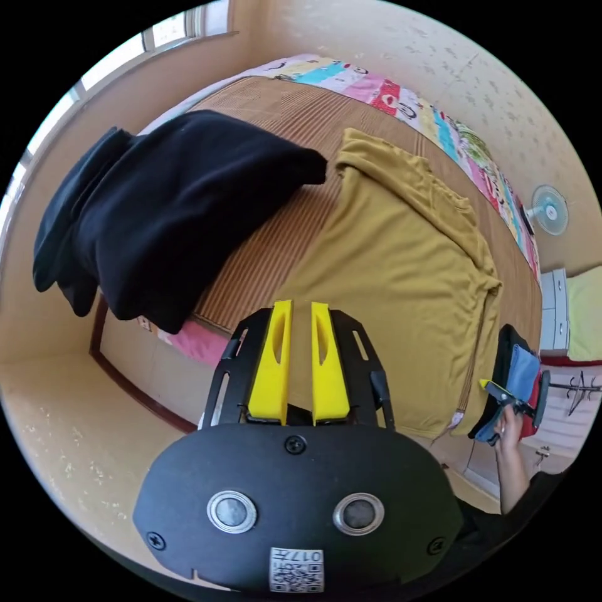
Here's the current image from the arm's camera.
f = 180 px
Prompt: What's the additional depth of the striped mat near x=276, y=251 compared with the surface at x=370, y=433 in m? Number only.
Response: 0.225

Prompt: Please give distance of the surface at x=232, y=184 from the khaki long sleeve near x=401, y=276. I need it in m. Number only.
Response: 0.306

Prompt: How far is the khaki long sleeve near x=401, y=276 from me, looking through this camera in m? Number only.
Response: 0.289

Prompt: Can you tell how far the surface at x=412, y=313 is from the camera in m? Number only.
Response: 0.286

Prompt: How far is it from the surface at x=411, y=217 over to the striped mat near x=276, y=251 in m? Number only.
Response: 0.297

